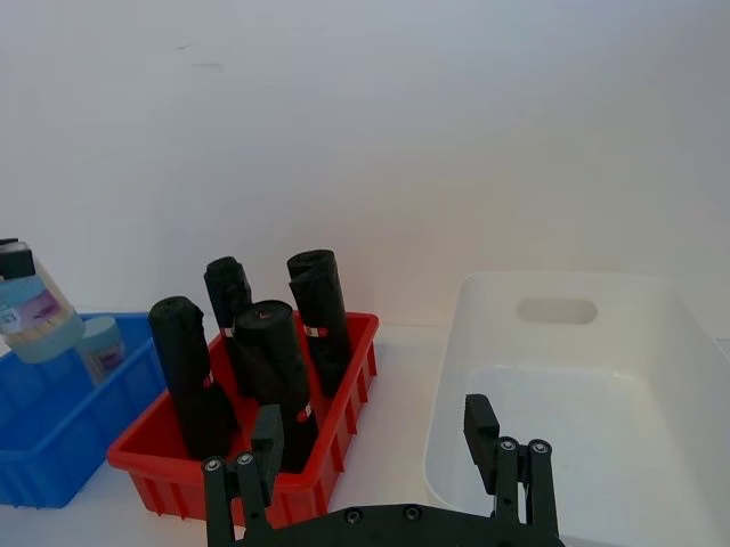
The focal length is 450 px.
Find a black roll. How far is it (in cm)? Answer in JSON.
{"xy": [313, 268], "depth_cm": 42.5}
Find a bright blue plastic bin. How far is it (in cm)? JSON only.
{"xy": [57, 386], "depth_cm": 56.5}
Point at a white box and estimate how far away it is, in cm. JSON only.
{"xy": [591, 364], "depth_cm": 47.4}
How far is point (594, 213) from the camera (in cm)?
49.5
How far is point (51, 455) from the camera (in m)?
0.379
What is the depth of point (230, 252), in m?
0.643
